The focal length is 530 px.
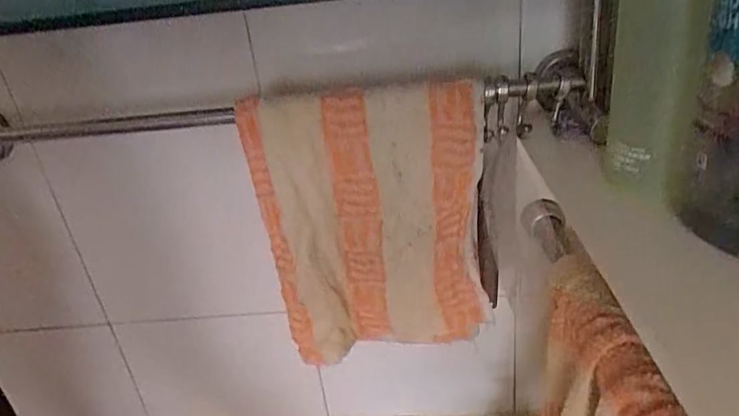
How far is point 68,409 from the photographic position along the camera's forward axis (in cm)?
57.8

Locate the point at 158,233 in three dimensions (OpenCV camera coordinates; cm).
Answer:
(-19.2, 2.3, 48.2)

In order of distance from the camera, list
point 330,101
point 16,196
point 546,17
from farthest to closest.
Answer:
1. point 16,196
2. point 546,17
3. point 330,101

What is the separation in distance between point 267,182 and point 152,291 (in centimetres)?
22.6

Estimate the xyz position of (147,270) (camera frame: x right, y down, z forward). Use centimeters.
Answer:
(-21.1, 5.9, 50.2)

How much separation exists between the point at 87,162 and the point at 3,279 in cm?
16.5

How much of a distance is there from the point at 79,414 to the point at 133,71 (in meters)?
0.40

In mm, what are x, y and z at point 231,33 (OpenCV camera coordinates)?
(-100, -127, 385)

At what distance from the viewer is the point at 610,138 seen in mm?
290

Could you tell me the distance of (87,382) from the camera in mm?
565

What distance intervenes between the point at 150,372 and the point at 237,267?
0.576ft

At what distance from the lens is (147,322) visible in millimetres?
529

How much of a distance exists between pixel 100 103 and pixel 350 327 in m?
0.26

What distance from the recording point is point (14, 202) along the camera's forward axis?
470mm

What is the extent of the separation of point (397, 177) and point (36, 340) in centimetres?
42.7

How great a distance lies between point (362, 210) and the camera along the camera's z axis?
0.37m

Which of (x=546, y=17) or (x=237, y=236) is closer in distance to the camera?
(x=546, y=17)

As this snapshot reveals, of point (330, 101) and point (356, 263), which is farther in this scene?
point (356, 263)

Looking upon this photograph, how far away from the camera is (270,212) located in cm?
37.5

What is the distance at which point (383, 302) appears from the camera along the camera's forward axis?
0.41 meters

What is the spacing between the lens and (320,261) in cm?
38.7

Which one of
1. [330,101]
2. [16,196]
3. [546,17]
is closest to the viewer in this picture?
[330,101]

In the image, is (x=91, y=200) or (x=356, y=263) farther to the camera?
(x=91, y=200)
